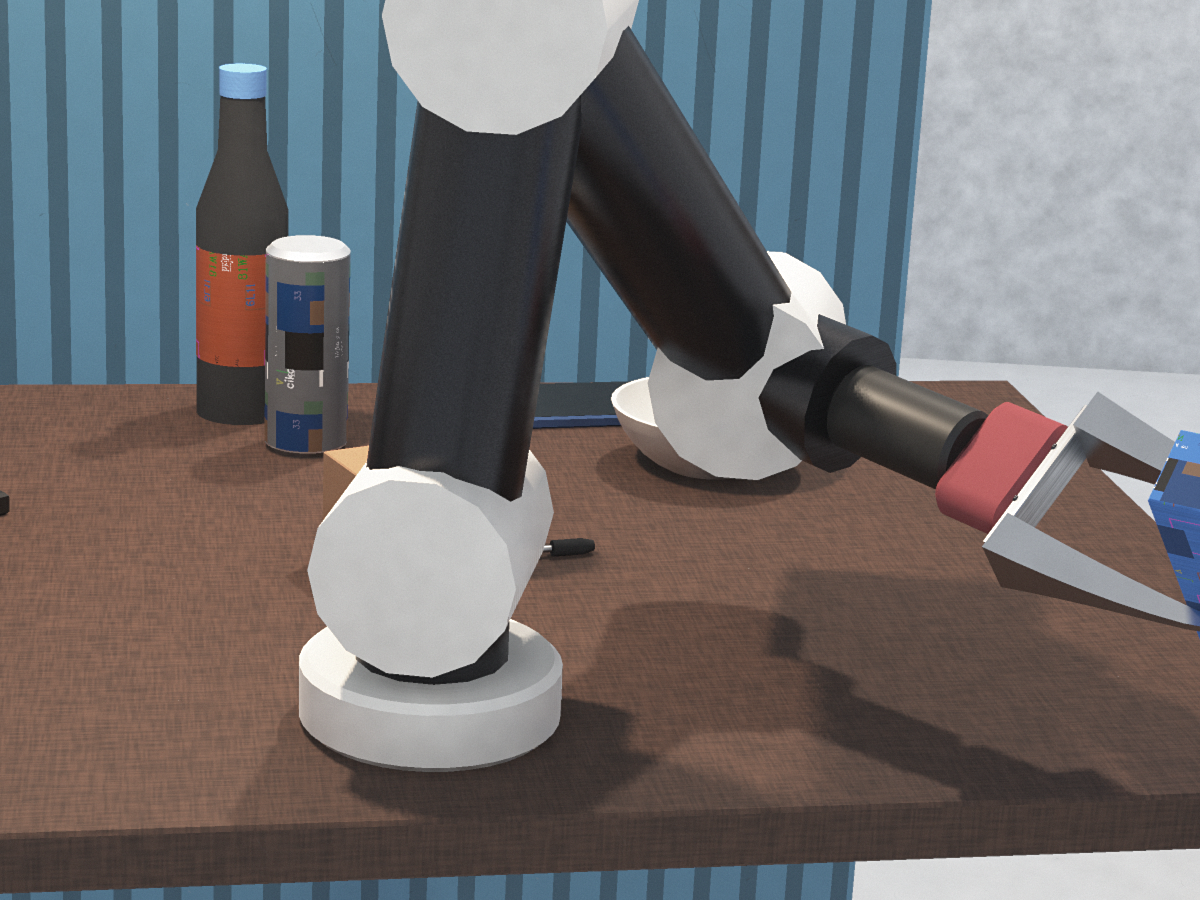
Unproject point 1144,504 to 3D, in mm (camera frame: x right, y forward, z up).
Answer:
(938, 4455, -94)

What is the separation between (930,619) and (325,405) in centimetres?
42.6

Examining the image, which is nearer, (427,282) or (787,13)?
(427,282)

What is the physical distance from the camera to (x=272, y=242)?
1627 millimetres

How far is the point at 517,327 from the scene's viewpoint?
1.186 meters

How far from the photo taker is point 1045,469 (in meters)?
1.267

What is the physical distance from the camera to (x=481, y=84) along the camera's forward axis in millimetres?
1125

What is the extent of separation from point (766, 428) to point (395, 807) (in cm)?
29.9

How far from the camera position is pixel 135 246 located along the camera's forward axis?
2050mm

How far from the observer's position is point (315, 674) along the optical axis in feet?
4.079

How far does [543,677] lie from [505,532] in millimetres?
91

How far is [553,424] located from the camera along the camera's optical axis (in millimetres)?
1724

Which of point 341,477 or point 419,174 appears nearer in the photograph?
point 419,174

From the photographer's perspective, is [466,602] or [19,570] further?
[19,570]

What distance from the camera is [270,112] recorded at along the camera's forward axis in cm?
203.3

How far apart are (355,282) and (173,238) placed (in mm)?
149

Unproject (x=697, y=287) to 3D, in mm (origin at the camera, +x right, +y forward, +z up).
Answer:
(48, 1283, 81)
